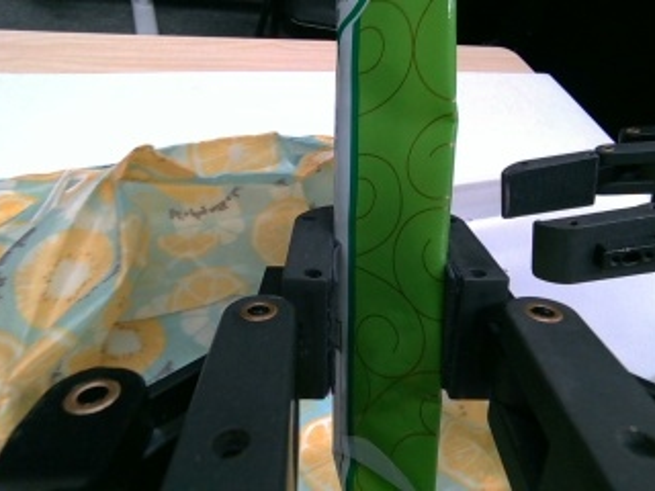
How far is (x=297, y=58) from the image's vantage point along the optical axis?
0.504m

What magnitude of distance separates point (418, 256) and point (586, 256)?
92mm

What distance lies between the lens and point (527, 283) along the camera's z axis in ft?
1.169

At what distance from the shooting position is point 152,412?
65 millimetres

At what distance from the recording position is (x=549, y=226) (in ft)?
0.476

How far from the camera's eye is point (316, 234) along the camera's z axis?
99mm

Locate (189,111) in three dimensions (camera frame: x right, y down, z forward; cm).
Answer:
(-11.8, -11.5, 38.5)

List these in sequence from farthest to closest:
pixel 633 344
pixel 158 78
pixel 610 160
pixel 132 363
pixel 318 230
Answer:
pixel 158 78 → pixel 633 344 → pixel 132 363 → pixel 610 160 → pixel 318 230

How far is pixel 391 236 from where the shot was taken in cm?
8.6

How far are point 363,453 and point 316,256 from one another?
43mm

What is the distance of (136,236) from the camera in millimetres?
224

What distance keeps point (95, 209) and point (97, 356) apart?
77mm

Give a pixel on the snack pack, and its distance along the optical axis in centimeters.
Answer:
(400, 205), 8.5 centimeters

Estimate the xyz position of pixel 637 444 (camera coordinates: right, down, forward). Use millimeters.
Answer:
(36, 23, 50)

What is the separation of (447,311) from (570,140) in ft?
1.701

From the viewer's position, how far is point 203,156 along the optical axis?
0.756 feet

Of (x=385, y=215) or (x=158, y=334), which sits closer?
(x=385, y=215)

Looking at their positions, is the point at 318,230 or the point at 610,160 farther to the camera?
the point at 610,160
